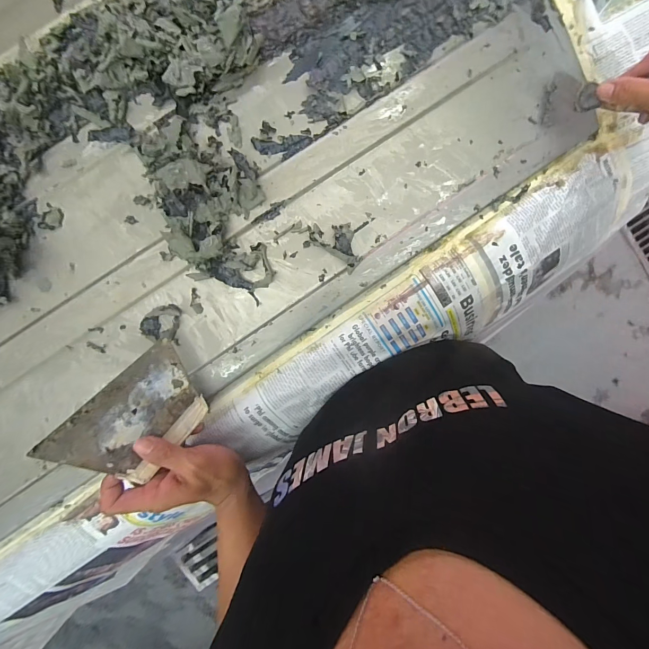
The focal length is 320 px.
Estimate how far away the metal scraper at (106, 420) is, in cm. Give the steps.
Endpoints: (35, 459), (172, 344)
Actual size: about 18.9 cm
Size in the image = sqrt((172 - 35)^2 + (459 - 344)^2) = 179 px
Depth = focal length * actual size / size in the image = 320 * 18.9 / 179 = 33.8 cm
